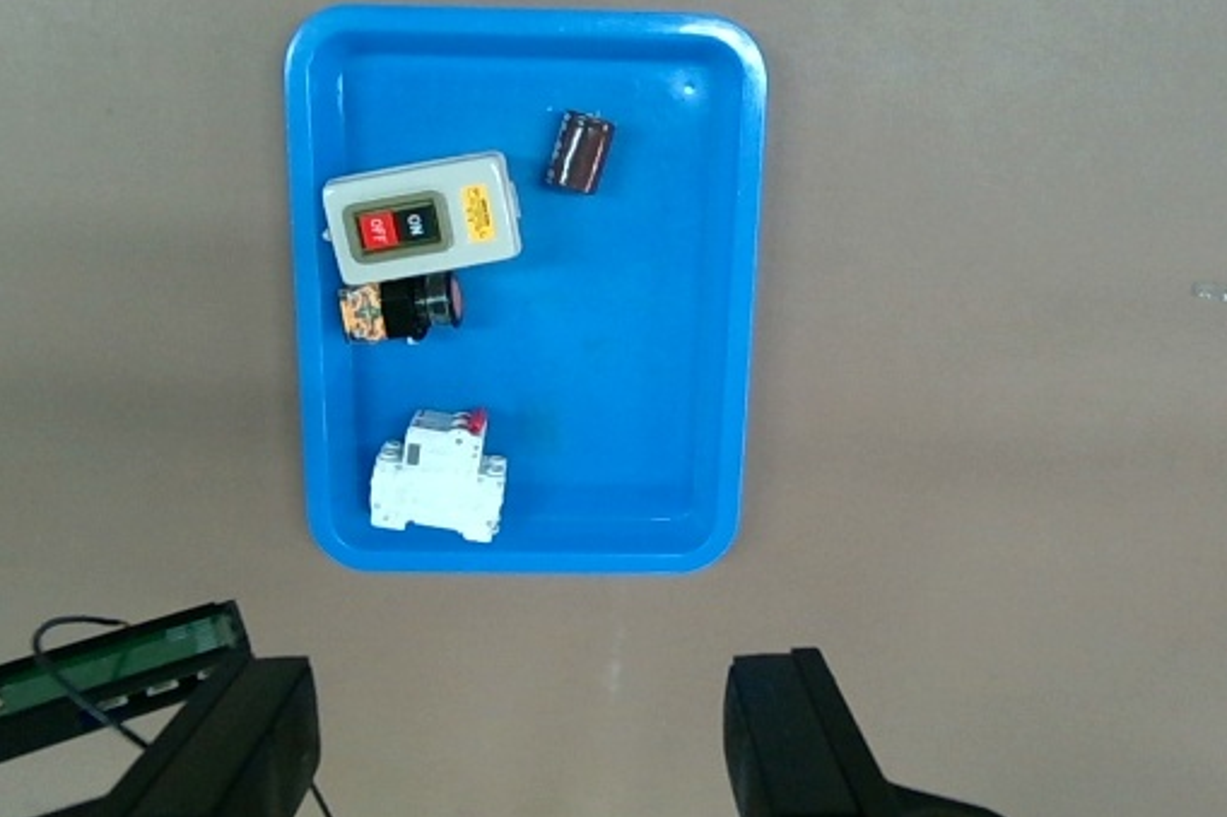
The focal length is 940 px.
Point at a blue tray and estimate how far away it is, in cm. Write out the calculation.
Position in the image: (603, 345)
Edges: (519, 569), (527, 10)
Size in pixels = √((527 - 519)² + (569 - 10)²) = 559 px
True size ≈ 33.1 cm
Depth = focal length · true size / size in pixels = 940 · 33.1 / 559 = 55.7 cm
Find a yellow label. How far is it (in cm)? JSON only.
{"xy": [473, 196], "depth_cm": 50.2}
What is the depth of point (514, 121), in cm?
54.1
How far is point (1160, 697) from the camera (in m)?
0.653
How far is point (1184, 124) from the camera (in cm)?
55.2
